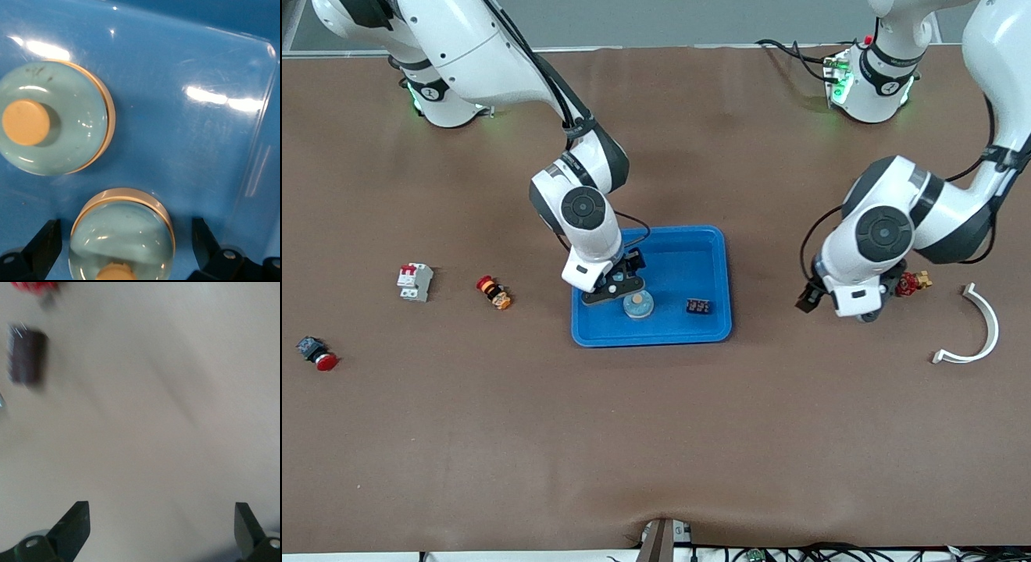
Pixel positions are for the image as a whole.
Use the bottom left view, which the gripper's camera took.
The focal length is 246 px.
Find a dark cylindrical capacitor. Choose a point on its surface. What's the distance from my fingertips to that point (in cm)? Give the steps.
Where the fingertips would meet: at (162, 515), depth ≈ 16.4 cm
Dark cylindrical capacitor: at (27, 354), depth ≈ 26.5 cm
Ahead = object depth - fingertip depth = 26.5 - 16.4 = 10.1 cm
Right of the fingertips ≈ -15.3 cm
Down from the fingertips ≈ -13.7 cm
Distance = √(ahead² + right² + down²) = √(10.1² + (-15.3)² + (-13.7)²) = 22.9 cm
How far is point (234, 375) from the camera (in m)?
0.249
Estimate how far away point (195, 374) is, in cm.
25.5
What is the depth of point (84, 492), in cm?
31.3
